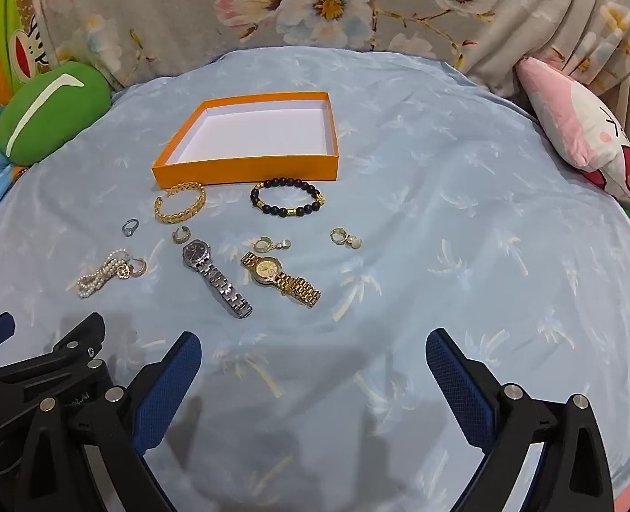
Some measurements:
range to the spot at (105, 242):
9 in
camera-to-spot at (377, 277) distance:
8 in
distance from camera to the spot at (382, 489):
5 in
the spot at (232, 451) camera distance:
5 in
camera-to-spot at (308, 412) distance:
6 in
